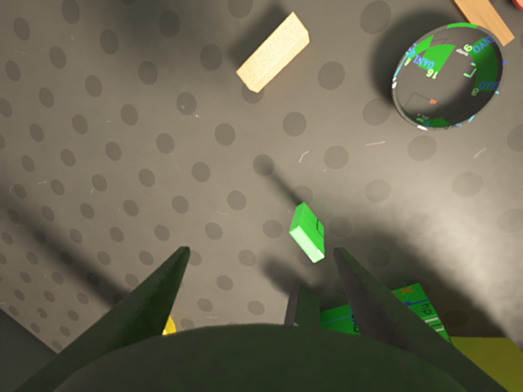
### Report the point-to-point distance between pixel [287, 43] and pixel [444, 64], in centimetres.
11.6 centimeters.

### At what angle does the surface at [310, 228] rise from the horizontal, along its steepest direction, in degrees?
90°.

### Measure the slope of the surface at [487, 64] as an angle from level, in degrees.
66°.

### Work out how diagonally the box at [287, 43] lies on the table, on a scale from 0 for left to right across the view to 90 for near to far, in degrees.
40°.

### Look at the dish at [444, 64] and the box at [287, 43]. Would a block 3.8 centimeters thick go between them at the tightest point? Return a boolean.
True

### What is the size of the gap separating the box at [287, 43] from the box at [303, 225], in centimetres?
11.2 centimeters.

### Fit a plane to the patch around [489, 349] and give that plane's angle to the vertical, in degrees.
0°.

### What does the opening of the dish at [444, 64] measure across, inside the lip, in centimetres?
6.3 centimeters.

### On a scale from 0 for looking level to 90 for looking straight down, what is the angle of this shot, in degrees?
68°.

